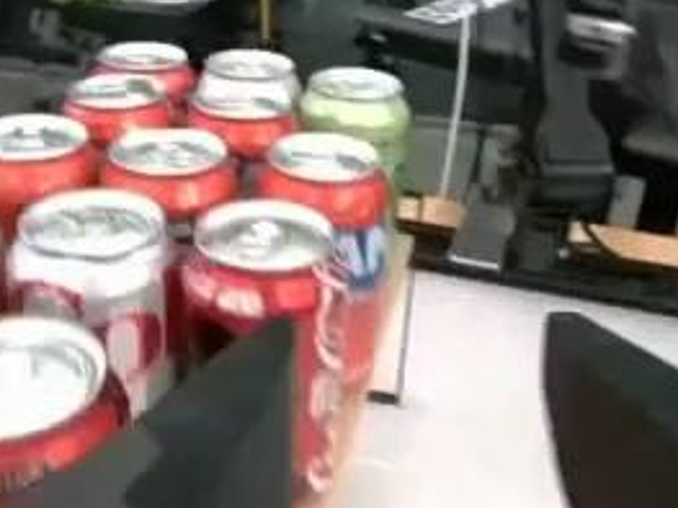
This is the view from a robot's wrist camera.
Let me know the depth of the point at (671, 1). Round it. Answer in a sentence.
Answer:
Its depth is about 45 centimeters.
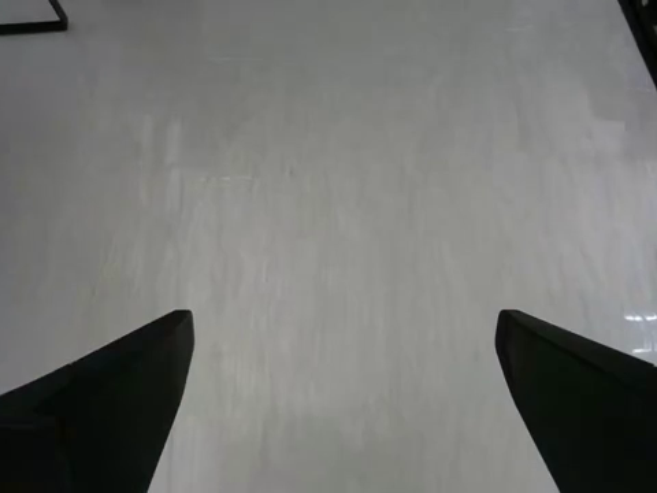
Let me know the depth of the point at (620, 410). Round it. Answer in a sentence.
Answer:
Its depth is about 7 centimeters.
